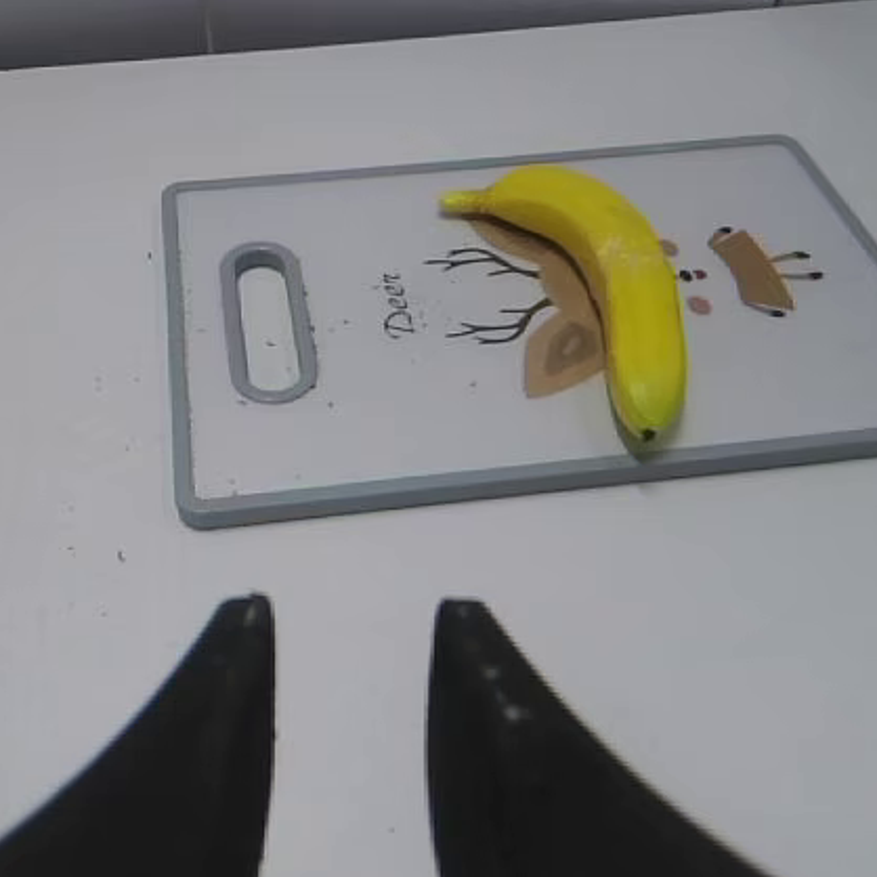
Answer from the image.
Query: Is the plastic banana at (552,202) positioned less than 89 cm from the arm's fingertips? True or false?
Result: true
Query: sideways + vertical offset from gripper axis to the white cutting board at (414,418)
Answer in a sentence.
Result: Move 3.0 cm right and 8.8 cm down.
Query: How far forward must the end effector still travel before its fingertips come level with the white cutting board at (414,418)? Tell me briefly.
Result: Approx. 31.0 cm.
